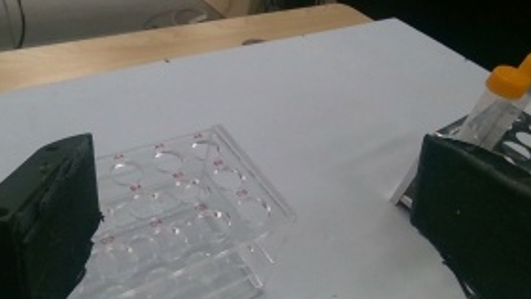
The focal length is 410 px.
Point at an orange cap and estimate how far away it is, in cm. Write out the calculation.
Position in the image: (507, 82)
Opposite edges: (491, 72), (523, 91)
Apparent span = √((523 - 491)² + (91 - 72)²) = 37 px
Actual span ≈ 2.0 cm
Distance from the camera = focal length · actual span / apparent span = 410 · 2.0 / 37 = 22.2 cm
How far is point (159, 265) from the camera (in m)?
0.180
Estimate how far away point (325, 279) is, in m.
0.268
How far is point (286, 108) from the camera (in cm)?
40.5
